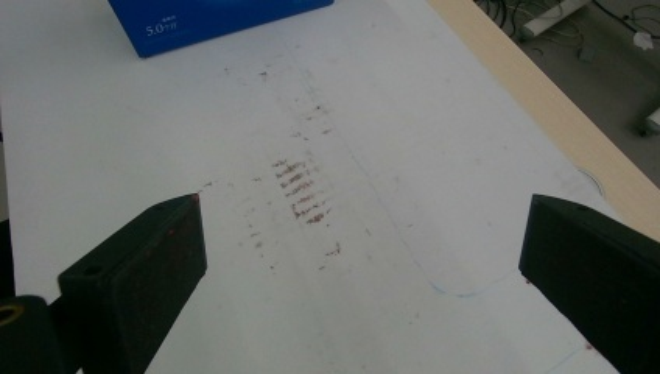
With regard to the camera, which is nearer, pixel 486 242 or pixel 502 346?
pixel 502 346

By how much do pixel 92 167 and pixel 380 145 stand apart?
0.28m

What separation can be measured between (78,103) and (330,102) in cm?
26.2

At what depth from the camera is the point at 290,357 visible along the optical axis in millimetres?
254

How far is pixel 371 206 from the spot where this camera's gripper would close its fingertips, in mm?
204

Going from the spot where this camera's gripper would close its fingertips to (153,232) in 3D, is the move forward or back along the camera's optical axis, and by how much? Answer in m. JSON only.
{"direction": "back", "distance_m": 0.040}

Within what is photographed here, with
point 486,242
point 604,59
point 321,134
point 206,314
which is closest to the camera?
point 206,314

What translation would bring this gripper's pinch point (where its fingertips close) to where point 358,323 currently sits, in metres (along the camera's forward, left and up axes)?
(0.155, -0.015, -0.100)

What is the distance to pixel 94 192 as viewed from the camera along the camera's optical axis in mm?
304

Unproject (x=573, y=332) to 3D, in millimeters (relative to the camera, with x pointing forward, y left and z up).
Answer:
(274, -200, -119)

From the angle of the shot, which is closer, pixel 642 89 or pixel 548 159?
pixel 548 159

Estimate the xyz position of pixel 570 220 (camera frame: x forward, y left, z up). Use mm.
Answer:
(77, -56, -8)

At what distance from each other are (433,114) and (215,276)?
272 mm

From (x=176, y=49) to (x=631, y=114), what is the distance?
162.0 cm

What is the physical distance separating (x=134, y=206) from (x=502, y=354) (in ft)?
1.09

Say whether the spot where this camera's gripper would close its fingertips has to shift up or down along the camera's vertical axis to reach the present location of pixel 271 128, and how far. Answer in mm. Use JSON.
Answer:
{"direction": "up", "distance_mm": 68}

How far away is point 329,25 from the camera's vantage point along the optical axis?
42.0 centimetres

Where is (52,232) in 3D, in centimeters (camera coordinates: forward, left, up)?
(28.6, 23.6, -3.9)

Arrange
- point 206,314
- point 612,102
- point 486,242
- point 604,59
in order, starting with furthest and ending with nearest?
point 604,59 → point 612,102 → point 486,242 → point 206,314

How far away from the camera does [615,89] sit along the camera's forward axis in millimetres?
1346

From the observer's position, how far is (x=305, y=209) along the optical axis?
0.31 meters

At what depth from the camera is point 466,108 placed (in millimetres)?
373

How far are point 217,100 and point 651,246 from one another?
1.179 feet

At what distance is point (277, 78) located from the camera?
37.6 centimetres

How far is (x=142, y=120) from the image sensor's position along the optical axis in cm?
34.1

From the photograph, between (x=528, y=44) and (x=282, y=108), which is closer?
(x=282, y=108)

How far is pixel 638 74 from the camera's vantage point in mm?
1391
